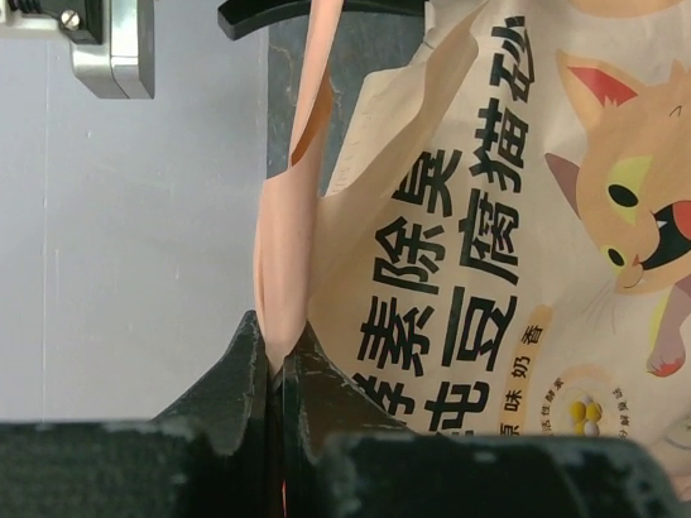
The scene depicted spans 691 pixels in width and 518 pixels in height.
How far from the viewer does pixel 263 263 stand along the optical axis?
0.386 feet

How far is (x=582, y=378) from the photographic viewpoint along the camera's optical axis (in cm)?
20.7

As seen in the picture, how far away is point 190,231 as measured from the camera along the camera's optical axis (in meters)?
0.587

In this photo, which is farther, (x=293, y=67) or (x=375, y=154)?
(x=293, y=67)

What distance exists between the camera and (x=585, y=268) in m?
0.199

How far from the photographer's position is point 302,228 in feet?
0.382

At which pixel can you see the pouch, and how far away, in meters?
[526,241], 0.188 meters

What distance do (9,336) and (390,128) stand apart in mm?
463

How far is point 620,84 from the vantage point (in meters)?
0.209

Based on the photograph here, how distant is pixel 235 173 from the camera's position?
2.030 feet

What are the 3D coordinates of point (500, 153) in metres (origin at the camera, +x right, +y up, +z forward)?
(0.050, 0.035, 0.184)

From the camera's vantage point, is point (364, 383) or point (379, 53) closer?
point (364, 383)

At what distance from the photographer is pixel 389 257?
0.169m

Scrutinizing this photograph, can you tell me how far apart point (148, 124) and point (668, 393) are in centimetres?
51.1

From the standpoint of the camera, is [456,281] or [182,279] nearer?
[456,281]

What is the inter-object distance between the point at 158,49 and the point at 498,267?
51.2cm

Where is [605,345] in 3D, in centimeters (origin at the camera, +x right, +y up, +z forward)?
(9.4, -3.2, 21.1)

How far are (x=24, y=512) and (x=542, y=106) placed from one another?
201 millimetres
